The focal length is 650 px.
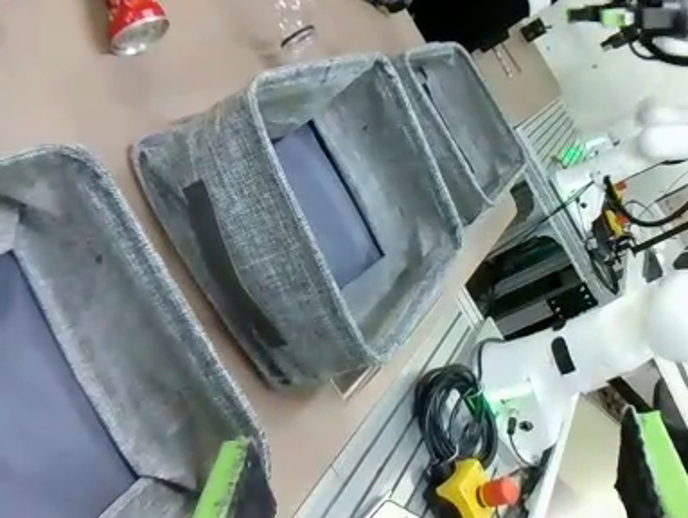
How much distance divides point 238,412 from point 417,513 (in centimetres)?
49.4

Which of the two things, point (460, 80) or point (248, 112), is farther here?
point (460, 80)

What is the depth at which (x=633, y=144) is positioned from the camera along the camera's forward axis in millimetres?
1835

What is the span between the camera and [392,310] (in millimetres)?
566

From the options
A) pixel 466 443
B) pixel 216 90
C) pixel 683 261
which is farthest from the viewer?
pixel 683 261

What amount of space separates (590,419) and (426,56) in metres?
0.733

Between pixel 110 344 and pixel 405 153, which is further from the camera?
pixel 405 153

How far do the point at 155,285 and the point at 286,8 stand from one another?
51.3cm

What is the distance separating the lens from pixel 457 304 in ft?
3.597

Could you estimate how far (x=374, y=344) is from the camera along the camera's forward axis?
0.487 meters

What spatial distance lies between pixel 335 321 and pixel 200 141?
0.152 m

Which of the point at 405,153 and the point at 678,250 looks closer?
the point at 405,153

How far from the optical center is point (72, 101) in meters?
0.447

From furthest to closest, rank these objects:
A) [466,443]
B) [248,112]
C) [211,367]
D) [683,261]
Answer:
[683,261] → [466,443] → [248,112] → [211,367]

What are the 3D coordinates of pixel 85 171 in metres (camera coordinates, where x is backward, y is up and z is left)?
(-0.344, 0.048, 0.145)

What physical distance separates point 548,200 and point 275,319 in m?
1.606

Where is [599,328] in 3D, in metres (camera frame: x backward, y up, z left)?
(-0.908, -0.102, -0.375)

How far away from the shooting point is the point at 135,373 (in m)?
0.380

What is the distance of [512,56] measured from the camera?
2.180 m

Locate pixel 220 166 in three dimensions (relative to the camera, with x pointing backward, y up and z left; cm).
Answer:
(-42.6, 6.1, 8.3)

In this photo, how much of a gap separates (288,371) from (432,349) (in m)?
0.523

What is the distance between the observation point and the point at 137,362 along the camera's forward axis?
14.93 inches

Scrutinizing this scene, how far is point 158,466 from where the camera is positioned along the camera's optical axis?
1.228 feet
